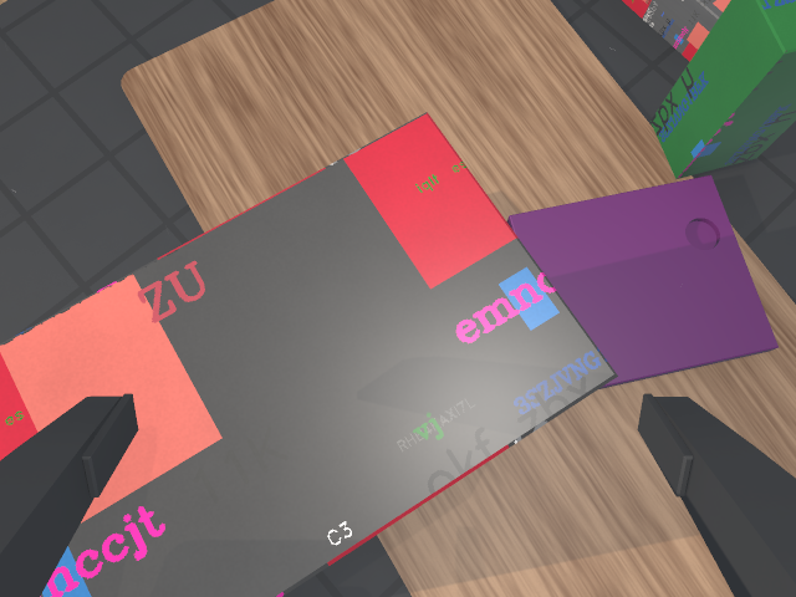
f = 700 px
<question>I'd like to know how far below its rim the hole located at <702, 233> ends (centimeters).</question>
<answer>0.4</answer>
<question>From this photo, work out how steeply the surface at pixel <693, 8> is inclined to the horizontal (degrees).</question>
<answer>89</answer>
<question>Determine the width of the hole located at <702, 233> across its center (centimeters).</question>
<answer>1.8</answer>
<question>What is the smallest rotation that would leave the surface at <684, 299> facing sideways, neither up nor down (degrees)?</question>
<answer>90</answer>
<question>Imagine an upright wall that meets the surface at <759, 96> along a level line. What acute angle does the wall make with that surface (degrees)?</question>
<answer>0</answer>
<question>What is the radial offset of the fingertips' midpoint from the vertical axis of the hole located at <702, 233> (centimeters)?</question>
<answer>20.2</answer>
